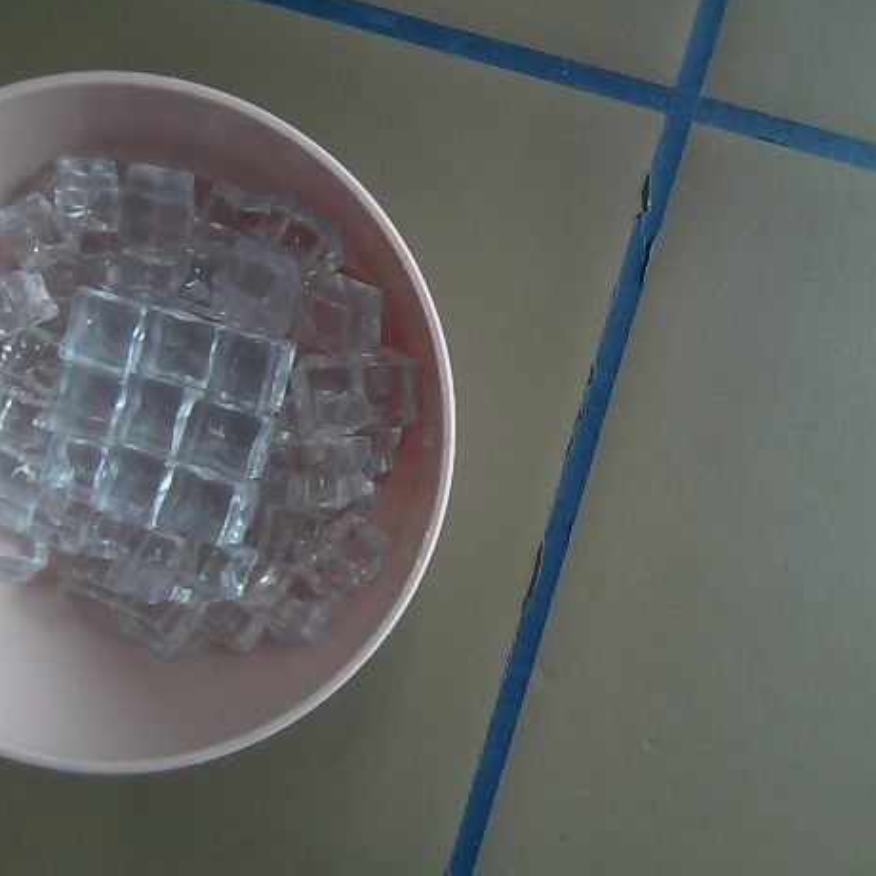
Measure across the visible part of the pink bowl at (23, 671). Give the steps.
Real span ≈ 19.9 cm
Opposite edges: (164, 79), (164, 768)
Span in pixels = 768 − 79 = 689 px
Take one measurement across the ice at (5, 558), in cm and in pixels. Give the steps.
Real span ≈ 1.9 cm
Opposite edges: (1, 580), (12, 530)
Span in pixels = √((12 − 1)² + (580 − 530)²) = 51 px
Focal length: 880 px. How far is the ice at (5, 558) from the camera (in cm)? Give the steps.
Depth = focal length × real span ÷ span in pixels = 880 × 1.9 ÷ 51 = 32.8 cm
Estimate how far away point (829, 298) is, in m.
0.338
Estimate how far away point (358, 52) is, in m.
0.342
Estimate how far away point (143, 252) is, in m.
0.296
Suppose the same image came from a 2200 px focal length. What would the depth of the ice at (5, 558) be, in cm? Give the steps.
Depth = focal length × real span ÷ span in pixels = 2200 × 1.9 ÷ 51 = 82.0 cm
